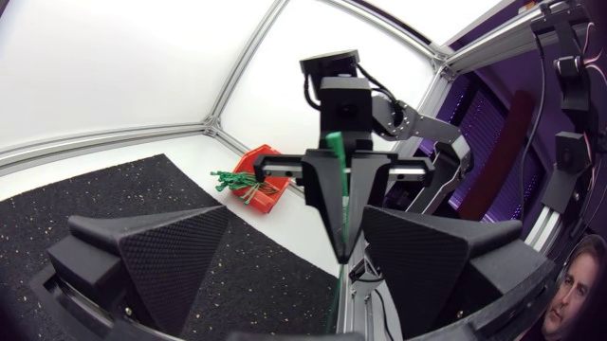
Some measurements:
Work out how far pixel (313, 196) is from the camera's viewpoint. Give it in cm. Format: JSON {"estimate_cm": 17.1}
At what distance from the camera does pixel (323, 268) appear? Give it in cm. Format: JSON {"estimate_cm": 50.2}
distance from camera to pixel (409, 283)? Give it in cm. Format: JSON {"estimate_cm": 6.1}
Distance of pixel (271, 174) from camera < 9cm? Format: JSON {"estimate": false}
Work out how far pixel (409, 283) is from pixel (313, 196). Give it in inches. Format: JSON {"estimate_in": 4.5}
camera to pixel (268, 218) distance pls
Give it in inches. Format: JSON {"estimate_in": 23.3}
